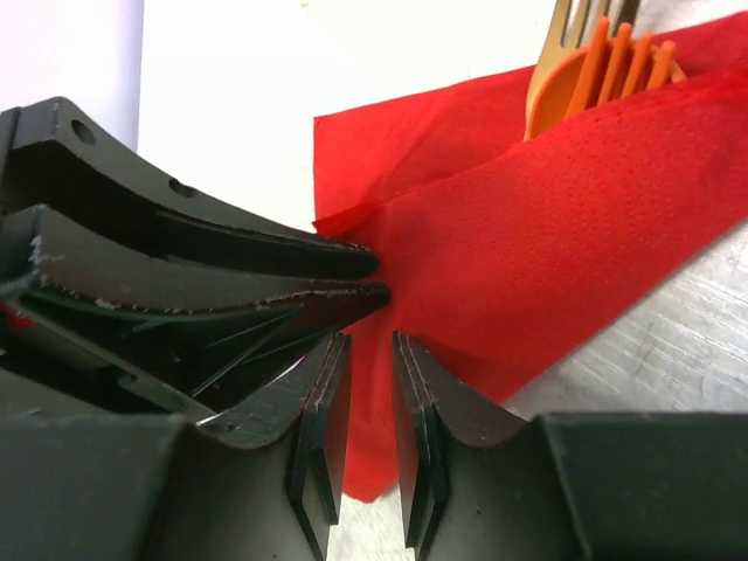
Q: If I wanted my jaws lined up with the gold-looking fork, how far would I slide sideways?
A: Right: 51 mm
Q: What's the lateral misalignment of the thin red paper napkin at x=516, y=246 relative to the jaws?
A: Right: 45 mm
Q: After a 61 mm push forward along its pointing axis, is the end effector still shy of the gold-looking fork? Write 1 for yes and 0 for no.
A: 0
